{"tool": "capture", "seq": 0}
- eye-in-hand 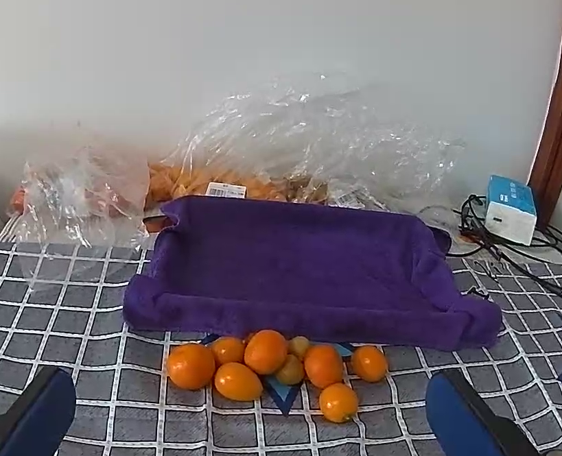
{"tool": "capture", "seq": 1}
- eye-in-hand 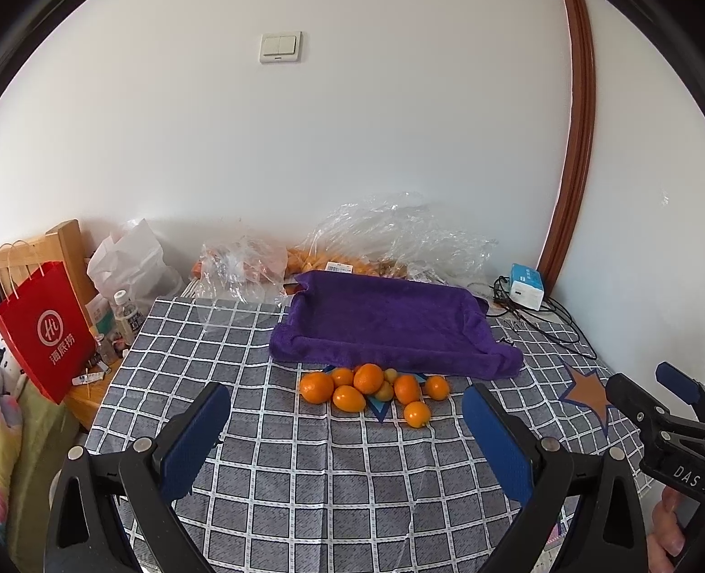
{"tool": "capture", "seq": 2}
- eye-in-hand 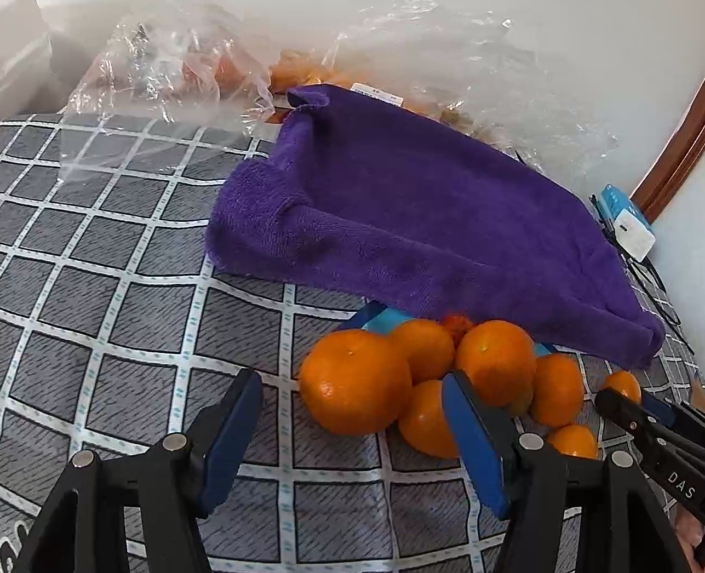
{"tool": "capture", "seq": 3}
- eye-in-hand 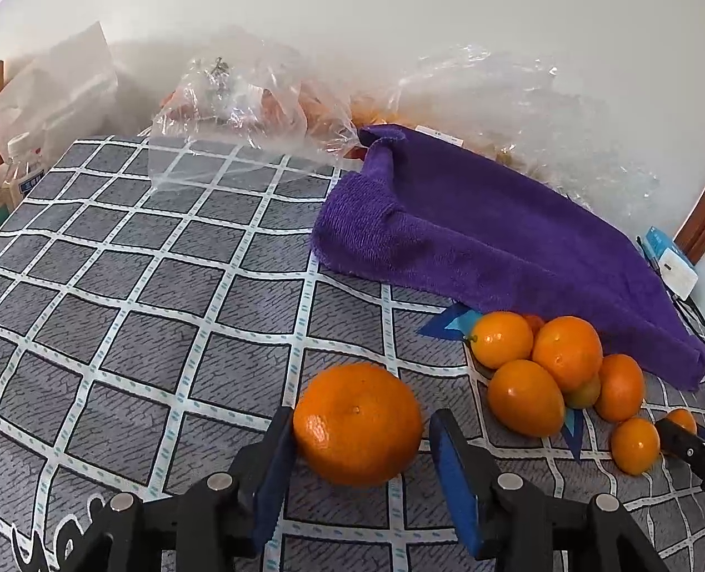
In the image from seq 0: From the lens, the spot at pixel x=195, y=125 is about 603mm away.
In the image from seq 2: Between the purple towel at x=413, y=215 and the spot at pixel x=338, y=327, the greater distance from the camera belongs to the purple towel at x=413, y=215.
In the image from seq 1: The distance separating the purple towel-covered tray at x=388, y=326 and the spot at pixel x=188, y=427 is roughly 423mm.
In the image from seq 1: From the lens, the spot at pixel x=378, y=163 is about 585mm away.
